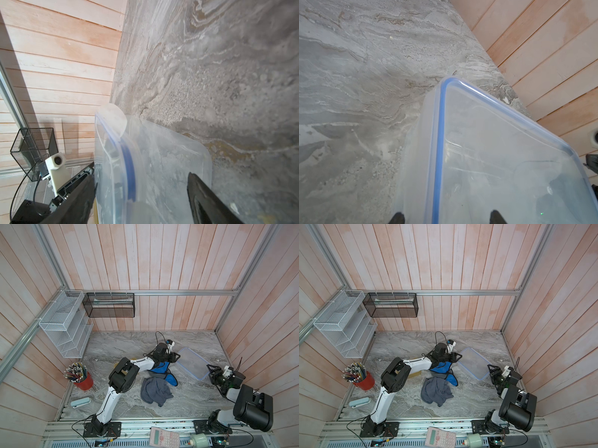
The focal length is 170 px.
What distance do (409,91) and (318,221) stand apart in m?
0.153

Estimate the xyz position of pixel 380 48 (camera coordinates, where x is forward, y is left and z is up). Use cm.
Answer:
(23.3, 9.1, 7.9)

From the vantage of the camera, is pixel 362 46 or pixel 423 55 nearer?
pixel 362 46

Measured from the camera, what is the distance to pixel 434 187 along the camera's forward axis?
9.9 centimetres

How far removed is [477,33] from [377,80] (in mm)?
384

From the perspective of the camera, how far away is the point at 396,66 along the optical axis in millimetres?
235

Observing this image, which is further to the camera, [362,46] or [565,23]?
[565,23]

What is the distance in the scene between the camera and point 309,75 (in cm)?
16.3

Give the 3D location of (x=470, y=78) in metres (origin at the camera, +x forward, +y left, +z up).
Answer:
(0.336, -0.043, 0.060)

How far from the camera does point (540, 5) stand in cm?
41.0

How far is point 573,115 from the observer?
0.445 metres

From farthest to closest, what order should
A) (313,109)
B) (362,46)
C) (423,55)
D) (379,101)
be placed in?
1. (423,55)
2. (362,46)
3. (379,101)
4. (313,109)

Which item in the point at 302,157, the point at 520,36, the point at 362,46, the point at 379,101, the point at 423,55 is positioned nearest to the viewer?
the point at 302,157

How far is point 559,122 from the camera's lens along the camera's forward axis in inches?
18.48

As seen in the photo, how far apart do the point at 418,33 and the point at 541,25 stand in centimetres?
30.6

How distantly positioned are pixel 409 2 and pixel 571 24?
13.88 inches

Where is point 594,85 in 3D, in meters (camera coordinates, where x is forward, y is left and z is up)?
(0.404, -0.343, 0.056)

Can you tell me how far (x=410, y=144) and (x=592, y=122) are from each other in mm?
473

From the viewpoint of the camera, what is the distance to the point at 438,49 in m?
0.316

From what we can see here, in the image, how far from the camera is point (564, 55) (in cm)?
41.6

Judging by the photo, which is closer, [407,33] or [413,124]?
[413,124]

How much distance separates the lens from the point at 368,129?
171 millimetres
